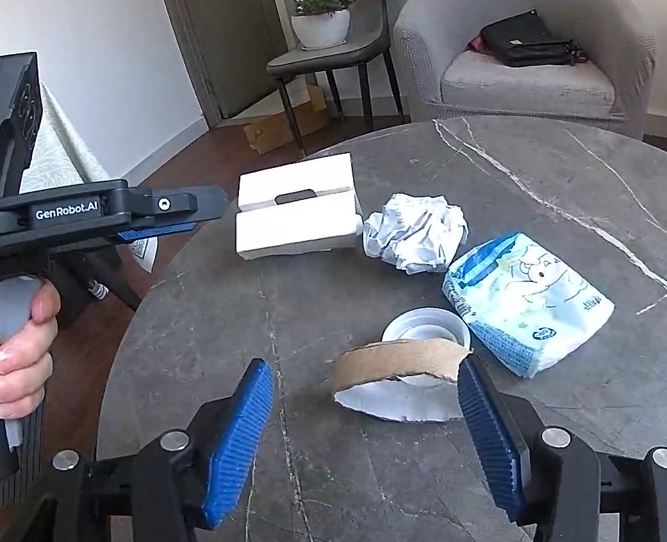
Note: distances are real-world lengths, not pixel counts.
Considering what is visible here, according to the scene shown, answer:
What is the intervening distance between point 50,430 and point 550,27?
202.2 centimetres

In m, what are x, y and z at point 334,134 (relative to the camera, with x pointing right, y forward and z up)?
(-0.003, 1.713, 0.617)

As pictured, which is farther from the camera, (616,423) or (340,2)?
(340,2)

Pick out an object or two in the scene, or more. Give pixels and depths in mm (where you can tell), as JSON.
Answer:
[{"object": "small white lid", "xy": [425, 326], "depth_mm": 187}, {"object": "cardboard ring", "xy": [398, 373]}, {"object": "crumpled paper ball", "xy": [417, 230], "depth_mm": 203}, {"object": "blue-and-white packet", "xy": [531, 314], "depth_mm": 166}, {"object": "grey armchair", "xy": [526, 45], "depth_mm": 916}]

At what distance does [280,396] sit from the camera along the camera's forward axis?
0.606 feet

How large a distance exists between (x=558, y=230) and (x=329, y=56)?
121.3cm

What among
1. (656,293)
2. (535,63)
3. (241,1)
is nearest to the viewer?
(656,293)

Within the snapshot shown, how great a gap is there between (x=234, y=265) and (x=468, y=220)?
0.535 feet

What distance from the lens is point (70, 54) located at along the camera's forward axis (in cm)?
142.5

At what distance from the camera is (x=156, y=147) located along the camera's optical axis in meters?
2.057

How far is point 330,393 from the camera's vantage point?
18.0 cm

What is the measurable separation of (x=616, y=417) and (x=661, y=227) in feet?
0.488

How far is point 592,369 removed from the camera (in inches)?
5.82

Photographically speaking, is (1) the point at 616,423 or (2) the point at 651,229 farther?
(2) the point at 651,229

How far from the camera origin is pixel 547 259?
17.8 centimetres

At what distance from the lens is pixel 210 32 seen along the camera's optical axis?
2.067 meters

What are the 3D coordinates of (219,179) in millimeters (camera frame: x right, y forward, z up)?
(-518, 1690, 409)

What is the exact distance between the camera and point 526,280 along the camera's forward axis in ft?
0.590
